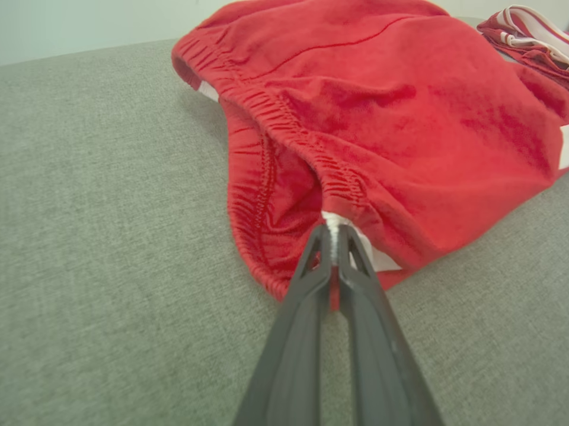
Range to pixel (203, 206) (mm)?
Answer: 143 millimetres
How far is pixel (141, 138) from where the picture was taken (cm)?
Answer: 17.4 centimetres
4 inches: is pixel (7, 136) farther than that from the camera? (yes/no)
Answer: Yes
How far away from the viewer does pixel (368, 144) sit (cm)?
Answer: 14.1 centimetres
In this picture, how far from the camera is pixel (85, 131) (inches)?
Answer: 7.0 inches
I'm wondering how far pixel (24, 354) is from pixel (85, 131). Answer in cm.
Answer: 12.3 centimetres
